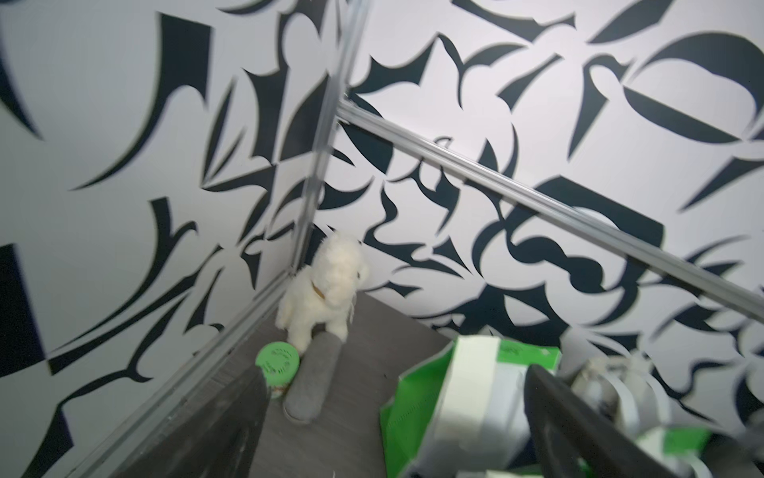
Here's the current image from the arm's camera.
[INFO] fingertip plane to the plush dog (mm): 304
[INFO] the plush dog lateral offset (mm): left by 121
